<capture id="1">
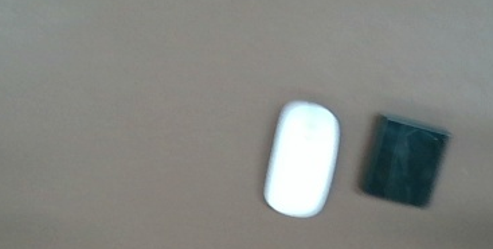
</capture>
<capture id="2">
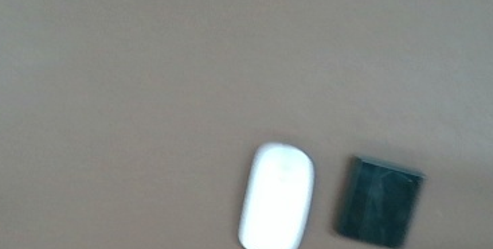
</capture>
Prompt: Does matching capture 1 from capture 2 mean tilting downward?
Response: yes

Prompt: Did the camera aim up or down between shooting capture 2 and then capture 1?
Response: down

